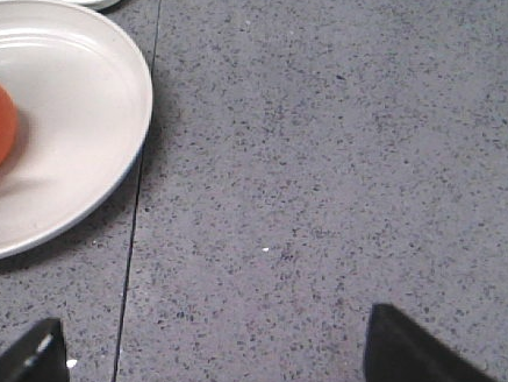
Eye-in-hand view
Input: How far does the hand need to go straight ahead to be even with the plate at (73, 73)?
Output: 28.6 centimeters
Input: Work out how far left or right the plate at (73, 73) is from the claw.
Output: Left by 9.3 centimeters
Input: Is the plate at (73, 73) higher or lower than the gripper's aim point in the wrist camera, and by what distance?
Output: Up by 1.5 centimeters
